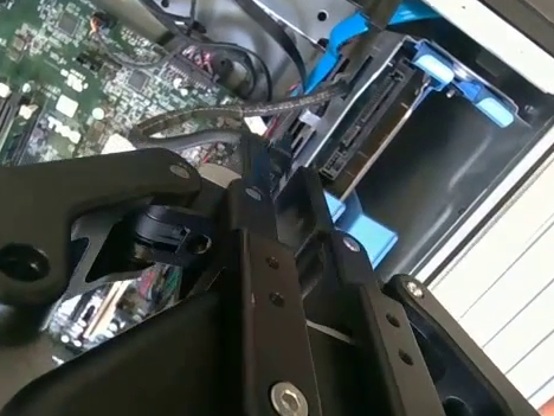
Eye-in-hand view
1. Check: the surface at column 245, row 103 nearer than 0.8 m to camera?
yes
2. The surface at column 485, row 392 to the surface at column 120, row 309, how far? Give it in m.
roughly 0.355 m
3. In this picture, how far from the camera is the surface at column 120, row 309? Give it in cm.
roughly 39.9 cm
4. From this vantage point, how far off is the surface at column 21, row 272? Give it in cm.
roughly 7.1 cm
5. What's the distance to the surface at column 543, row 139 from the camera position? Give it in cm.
roughly 18.8 cm
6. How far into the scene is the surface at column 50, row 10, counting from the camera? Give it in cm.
roughly 31.0 cm
